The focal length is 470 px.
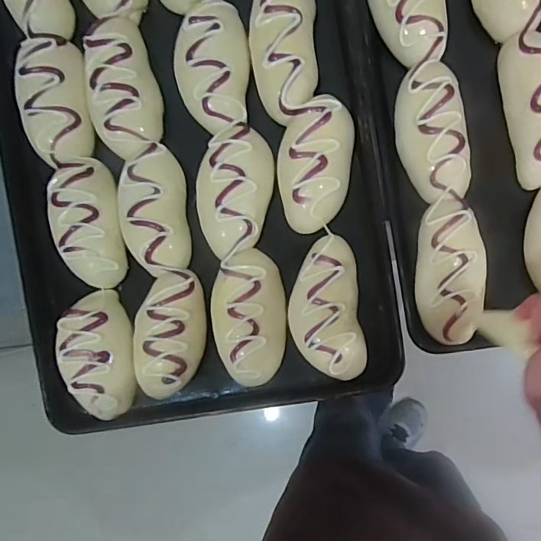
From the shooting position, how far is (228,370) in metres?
0.504

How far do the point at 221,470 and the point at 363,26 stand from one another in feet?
5.949

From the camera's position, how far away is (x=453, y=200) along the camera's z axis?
0.465m

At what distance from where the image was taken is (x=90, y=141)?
57.4cm

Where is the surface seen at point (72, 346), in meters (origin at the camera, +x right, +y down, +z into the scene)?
(-0.204, 0.085, 0.525)

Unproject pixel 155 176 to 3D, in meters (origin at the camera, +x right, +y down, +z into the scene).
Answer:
(-0.114, -0.093, 0.522)

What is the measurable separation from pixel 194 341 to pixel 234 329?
0.049 metres

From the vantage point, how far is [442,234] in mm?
450

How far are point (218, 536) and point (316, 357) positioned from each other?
1.731m

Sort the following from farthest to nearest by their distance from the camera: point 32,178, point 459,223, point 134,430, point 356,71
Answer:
point 134,430
point 32,178
point 356,71
point 459,223

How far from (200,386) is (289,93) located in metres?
0.328

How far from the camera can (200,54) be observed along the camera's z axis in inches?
20.27

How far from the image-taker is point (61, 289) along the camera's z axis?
1.950ft

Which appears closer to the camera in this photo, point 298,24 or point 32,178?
point 298,24

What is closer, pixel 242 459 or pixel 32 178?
pixel 32 178

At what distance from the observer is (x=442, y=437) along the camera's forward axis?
113.9cm

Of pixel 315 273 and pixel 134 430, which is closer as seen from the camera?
pixel 315 273

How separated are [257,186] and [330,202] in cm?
7.8

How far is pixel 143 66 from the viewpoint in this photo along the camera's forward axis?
55.1 cm

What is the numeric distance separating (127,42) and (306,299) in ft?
1.079

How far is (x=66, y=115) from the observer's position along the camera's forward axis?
1.797 feet

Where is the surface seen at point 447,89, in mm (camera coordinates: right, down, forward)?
(179, -178, 466)

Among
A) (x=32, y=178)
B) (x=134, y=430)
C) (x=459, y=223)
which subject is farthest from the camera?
(x=134, y=430)
